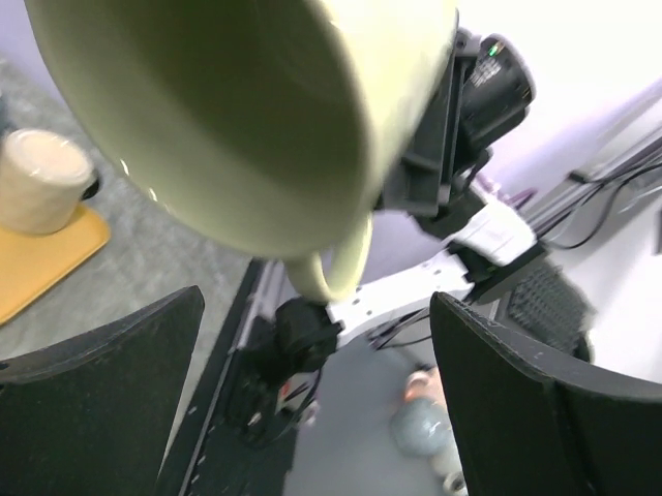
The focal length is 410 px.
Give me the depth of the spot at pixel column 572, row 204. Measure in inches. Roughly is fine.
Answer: About 27 in.
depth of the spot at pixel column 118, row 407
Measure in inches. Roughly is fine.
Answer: Maybe 4 in.
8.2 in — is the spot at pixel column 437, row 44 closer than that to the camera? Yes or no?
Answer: yes
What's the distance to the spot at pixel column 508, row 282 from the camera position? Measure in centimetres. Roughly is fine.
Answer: Its depth is about 52 cm.
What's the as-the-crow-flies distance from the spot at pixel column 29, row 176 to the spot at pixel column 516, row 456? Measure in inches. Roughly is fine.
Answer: Around 19 in.
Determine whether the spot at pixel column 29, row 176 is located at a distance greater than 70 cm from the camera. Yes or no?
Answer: no
